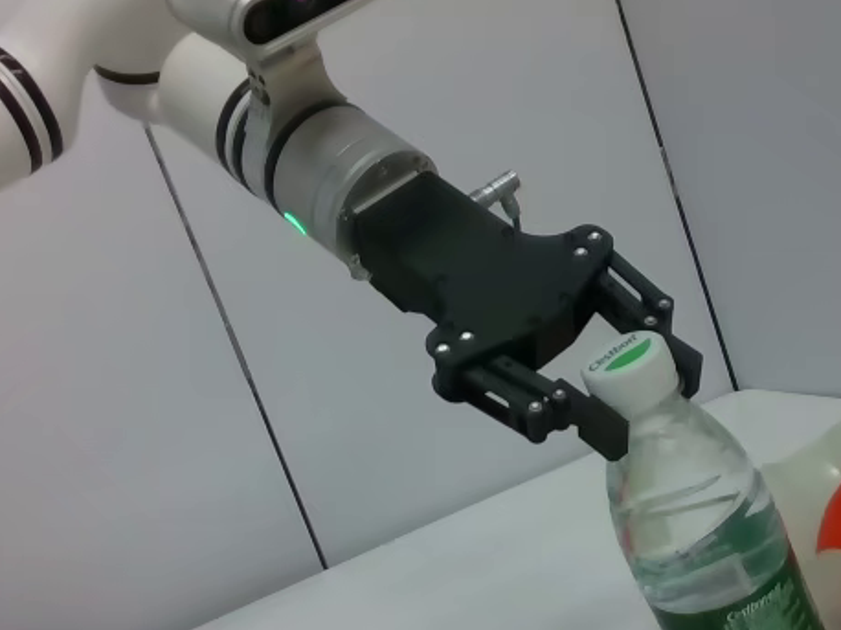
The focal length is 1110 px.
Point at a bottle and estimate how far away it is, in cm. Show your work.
Position in the image: (698, 522)
Edge pixels: (636, 580), (778, 519)
Size in the image = √((778 - 636)² + (580 - 519)²) = 155 px
Physical size ≈ 5.8 cm
Depth = focal length × physical size / size in the image = 1110 × 5.8 / 155 = 41.5 cm
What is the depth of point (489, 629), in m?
0.67
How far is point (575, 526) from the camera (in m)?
0.80
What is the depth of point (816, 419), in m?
0.86
